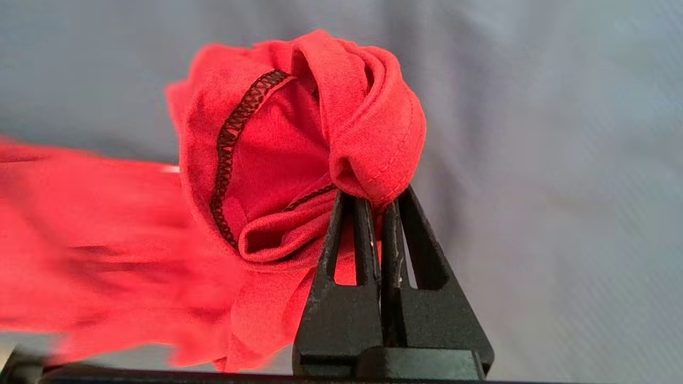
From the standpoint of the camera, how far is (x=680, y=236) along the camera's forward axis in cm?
32.0

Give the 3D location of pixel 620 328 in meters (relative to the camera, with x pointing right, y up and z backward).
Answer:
(0.258, -0.126, -0.312)

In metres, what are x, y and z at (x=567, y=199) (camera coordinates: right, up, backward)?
(0.203, -0.006, -0.305)

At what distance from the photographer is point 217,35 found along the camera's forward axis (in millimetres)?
260

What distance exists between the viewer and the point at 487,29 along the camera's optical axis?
0.295m

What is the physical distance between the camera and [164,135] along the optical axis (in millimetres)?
258

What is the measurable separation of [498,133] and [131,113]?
294 mm

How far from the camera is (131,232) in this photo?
238mm

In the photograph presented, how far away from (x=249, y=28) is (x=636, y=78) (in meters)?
0.346

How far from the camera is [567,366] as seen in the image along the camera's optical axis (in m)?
0.309

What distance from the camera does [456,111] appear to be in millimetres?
290

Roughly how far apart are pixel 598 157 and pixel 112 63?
408mm

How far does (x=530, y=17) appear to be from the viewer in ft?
0.998

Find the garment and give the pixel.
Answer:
(299,144)

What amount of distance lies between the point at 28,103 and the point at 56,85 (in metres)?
0.023
